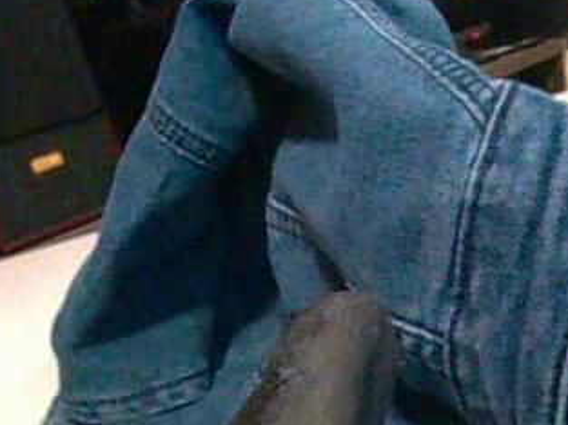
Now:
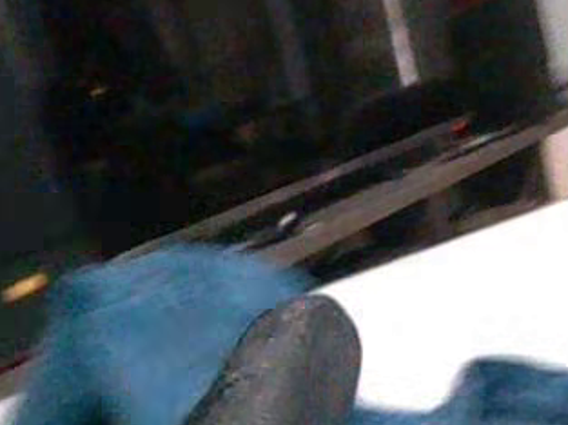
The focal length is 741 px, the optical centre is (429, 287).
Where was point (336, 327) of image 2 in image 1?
on the gripper
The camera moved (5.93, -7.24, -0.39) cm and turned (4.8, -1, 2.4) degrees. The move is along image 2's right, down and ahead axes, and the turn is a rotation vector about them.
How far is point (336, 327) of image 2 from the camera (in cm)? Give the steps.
In image 1: it moves with the camera, so can't triangulate
Depth by eye ~ 9.8 cm
